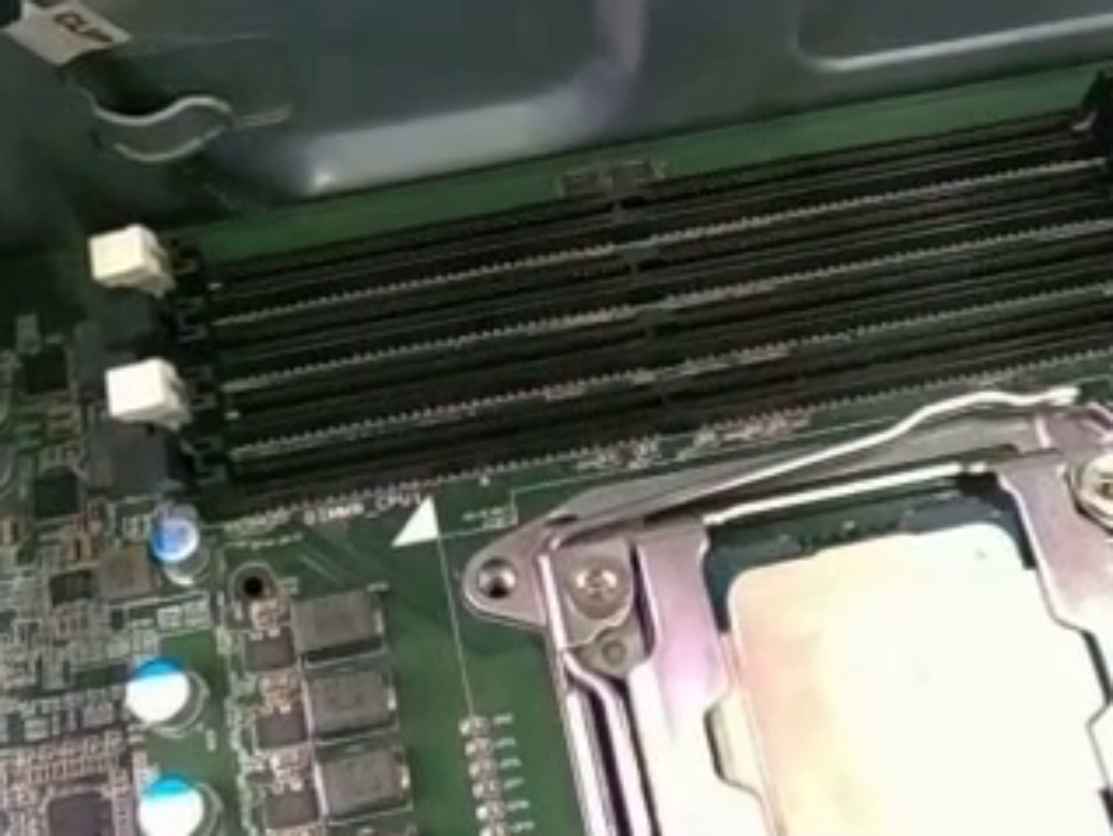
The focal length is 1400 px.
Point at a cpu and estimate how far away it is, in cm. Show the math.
Position in the image: (925, 718)
Opposite edges: (752, 745), (1099, 677)
Size in the image = sqrt((1099 - 752)^2 + (745 - 677)^2) = 354 px
True size: about 4.5 cm
Distance = focal length * true size / size in the image = 1400 * 4.5 / 354 = 17.8 cm
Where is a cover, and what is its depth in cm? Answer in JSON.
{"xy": [897, 512], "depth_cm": 18.7}
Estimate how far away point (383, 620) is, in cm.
18.4
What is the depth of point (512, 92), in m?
0.200
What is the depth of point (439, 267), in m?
0.199
